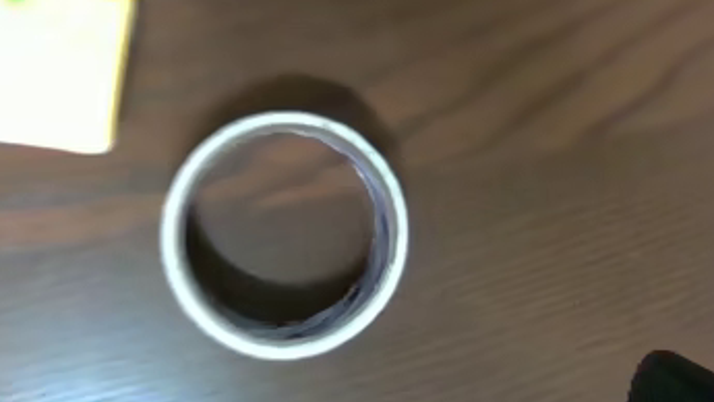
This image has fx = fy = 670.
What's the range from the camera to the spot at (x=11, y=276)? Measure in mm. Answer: 243
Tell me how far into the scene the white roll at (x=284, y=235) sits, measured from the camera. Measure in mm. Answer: 264
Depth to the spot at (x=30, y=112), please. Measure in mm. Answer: 228
